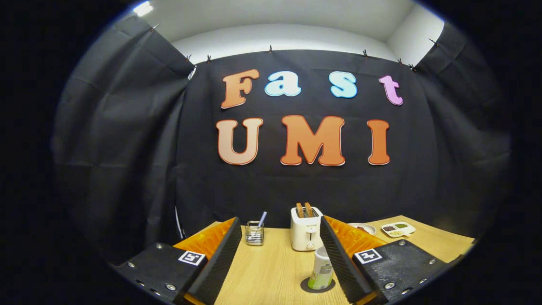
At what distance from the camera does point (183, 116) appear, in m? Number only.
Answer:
0.966
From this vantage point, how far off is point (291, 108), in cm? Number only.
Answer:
87.6
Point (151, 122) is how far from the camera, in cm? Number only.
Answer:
70.3
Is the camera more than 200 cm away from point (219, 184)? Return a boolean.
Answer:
False
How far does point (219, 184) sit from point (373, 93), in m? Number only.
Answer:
1.201
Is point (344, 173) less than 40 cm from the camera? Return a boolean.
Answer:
False
